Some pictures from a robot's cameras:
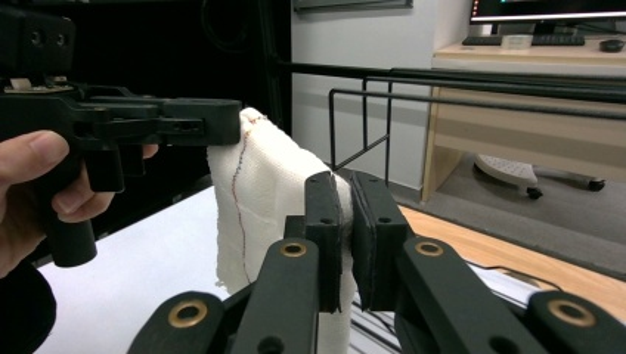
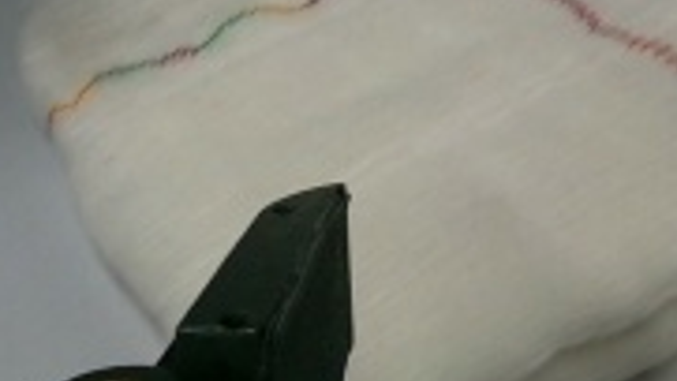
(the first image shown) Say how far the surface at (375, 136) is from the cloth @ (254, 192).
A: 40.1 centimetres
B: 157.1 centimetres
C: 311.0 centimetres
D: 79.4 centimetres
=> B
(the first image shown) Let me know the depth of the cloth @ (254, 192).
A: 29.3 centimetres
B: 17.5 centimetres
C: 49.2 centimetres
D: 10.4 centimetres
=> B
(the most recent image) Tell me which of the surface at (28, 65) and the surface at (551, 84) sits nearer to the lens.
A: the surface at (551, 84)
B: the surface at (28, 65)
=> A
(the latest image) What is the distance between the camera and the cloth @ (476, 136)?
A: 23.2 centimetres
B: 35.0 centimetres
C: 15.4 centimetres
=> C
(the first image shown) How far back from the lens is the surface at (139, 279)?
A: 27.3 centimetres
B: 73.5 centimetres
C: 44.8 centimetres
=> C
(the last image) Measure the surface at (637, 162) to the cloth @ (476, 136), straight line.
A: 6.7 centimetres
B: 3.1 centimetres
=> B
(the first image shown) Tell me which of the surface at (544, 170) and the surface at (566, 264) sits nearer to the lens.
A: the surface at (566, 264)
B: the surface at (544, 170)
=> A
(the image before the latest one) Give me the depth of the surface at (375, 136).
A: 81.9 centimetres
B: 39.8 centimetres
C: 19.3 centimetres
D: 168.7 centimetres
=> D
